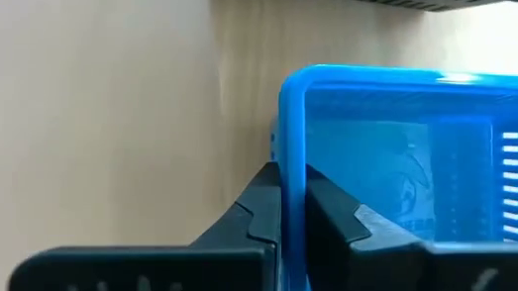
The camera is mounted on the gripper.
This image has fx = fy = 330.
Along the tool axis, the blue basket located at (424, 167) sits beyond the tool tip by 6 cm.
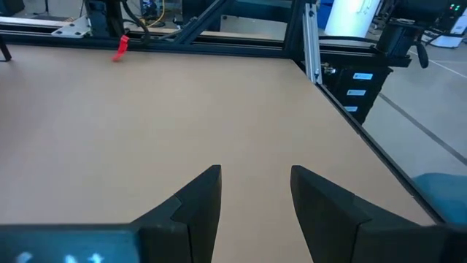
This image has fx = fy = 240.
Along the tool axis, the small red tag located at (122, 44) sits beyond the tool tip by 34 cm.
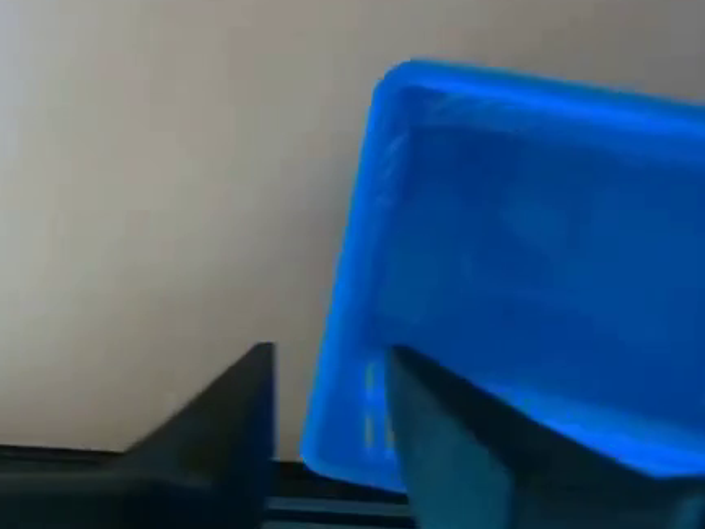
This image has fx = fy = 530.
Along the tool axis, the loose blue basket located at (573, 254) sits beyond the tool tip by 11 cm.
